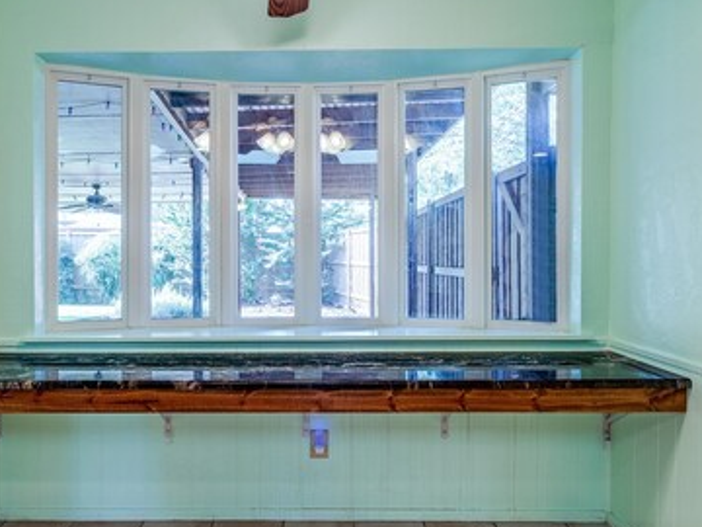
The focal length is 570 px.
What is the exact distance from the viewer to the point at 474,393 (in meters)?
1.98

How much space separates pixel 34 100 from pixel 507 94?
2152 mm

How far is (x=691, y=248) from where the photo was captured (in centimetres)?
203

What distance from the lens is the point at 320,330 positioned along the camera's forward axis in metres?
2.60

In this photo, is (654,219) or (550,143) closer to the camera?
(654,219)

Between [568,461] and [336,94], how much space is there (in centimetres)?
201

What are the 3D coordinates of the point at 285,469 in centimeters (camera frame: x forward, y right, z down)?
(248, -30, 91)

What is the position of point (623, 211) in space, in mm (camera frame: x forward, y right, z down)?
(2449, 1107, -211)

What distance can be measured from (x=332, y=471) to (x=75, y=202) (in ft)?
5.60

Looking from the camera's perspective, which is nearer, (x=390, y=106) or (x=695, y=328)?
(x=695, y=328)

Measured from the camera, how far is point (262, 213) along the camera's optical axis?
277 centimetres

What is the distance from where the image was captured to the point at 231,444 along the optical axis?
2.46 meters

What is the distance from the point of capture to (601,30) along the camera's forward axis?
2.53 meters

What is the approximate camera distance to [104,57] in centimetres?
244

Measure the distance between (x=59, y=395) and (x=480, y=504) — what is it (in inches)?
71.2

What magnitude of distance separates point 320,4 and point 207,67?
0.58m

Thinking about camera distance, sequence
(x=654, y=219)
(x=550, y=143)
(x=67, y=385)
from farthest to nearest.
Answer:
(x=550, y=143)
(x=654, y=219)
(x=67, y=385)

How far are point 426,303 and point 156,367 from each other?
1.32 meters

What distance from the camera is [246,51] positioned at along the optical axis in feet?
7.94

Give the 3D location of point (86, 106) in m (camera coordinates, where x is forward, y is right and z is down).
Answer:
(2.58, -1.26, -0.74)

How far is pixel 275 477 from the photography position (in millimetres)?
2481

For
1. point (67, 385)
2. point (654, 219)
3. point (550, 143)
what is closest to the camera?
point (67, 385)
